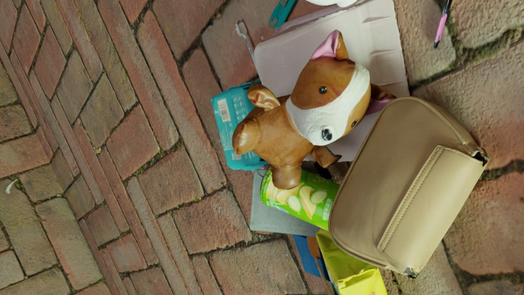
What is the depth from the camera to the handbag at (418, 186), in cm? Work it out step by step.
Opposite edges: (448, 114), (361, 260)
Actual size across the line of sight: about 20.4 cm
Size in the image = sqrt((448 - 361)^2 + (260 - 114)^2) = 170 px
Focal length: about 570 px
Distance from the camera = focal length * actual size / size in the image = 570 * 20.4 / 170 = 68.4 cm
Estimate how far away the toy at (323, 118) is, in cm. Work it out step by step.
Opposite edges: (234, 153), (348, 54)
Actual size across the line of sight: about 18.6 cm
Size in the image = sqrt((348 - 234)^2 + (153 - 54)^2) = 151 px
Distance from the camera = focal length * actual size / size in the image = 570 * 18.6 / 151 = 70.2 cm
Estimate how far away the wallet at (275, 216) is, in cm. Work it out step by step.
Opposite edges: (250, 228), (319, 228)
Actual size across the line of sight: about 11.1 cm
Size in the image = 319 - 250 = 69 px
Distance from the camera = focal length * actual size / size in the image = 570 * 11.1 / 69 = 91.7 cm
